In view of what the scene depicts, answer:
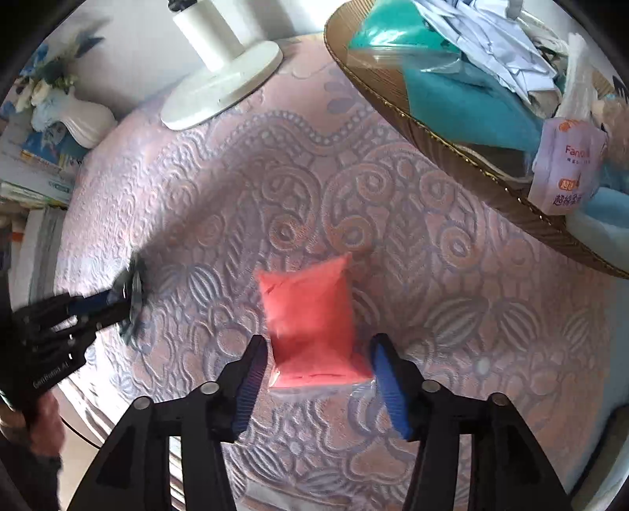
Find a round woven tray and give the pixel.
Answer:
(433,130)

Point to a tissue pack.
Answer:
[566,165]

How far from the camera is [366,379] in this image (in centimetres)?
11.2

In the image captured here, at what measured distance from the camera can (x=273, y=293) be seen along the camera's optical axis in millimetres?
119

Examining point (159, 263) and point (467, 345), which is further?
point (159, 263)

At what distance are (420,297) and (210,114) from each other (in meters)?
0.253

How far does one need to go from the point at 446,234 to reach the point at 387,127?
0.279ft

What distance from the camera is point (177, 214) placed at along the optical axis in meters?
0.182

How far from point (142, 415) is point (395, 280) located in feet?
0.432

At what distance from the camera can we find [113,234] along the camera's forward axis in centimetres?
21.8

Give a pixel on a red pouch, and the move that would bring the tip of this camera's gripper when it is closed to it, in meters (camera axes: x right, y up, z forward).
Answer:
(311, 307), offset (-0.004, 0.023, -0.016)

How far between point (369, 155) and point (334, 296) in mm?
96

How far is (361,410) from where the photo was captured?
0.394 feet

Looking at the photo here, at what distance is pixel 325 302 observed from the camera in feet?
0.371

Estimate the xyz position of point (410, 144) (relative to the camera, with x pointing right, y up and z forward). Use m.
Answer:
(0.062, 0.088, 0.134)

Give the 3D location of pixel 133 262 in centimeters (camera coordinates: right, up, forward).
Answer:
(-16.2, 1.4, 17.1)

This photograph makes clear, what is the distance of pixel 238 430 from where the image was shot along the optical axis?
6.8cm

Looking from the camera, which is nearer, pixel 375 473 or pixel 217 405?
pixel 217 405

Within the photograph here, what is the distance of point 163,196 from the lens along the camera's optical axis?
19.4cm
